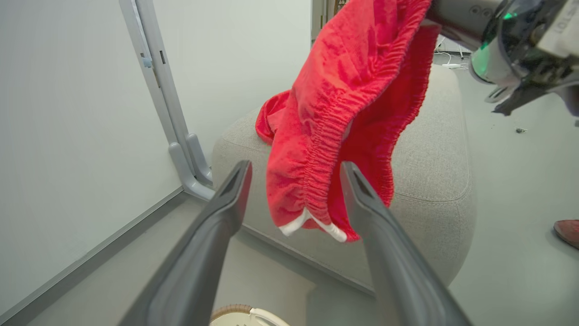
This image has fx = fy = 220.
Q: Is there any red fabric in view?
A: Yes, there is red fabric in view.
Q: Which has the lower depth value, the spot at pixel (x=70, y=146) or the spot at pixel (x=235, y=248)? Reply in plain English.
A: The spot at pixel (x=70, y=146) is the nearer one.
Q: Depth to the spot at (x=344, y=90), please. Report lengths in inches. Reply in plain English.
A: 5.2 inches from the camera.
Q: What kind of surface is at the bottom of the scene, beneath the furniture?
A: A smooth grey floor.
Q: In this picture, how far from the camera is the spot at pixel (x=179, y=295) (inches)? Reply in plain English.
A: I'd estimate 2.0 inches.
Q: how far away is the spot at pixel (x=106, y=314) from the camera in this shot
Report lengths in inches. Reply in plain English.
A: The depth is 19.2 inches.
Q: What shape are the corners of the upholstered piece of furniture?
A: Its corners are rounded.
